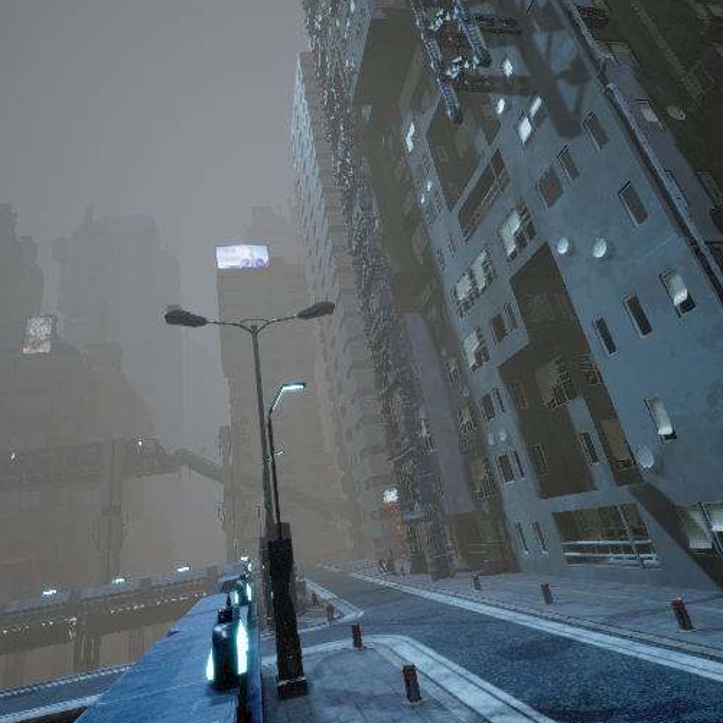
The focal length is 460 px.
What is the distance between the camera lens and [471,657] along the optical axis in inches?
433

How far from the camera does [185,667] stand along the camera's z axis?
4684 millimetres

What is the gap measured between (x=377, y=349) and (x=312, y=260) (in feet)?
132

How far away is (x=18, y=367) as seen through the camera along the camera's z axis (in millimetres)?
71263

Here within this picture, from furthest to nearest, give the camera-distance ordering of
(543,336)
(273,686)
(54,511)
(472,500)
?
1. (54,511)
2. (472,500)
3. (543,336)
4. (273,686)

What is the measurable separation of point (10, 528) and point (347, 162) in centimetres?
6709

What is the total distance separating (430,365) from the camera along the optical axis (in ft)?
93.3

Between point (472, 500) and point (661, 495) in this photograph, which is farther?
point (472, 500)

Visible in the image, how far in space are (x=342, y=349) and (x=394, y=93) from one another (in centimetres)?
2961

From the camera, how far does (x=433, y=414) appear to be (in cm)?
2731

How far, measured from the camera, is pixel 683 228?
42.3 feet

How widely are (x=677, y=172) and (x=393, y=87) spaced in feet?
73.4

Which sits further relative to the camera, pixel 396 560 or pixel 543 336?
pixel 396 560

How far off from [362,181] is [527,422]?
69.7 ft

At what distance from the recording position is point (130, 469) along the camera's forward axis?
5874 centimetres

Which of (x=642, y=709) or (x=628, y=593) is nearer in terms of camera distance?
(x=642, y=709)

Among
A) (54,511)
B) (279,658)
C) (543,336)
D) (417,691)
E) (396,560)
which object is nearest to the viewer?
(417,691)

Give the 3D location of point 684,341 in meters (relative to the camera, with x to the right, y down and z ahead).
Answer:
(8.79, -0.62, 12.99)

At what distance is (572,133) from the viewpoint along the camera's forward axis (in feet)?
52.2

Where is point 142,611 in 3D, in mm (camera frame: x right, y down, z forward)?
(-20009, 22464, 42970)

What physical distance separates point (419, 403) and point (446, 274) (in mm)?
7855

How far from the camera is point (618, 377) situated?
15.4 m

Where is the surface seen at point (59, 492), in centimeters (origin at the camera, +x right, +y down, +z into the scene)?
(-4378, 1876, 6668)
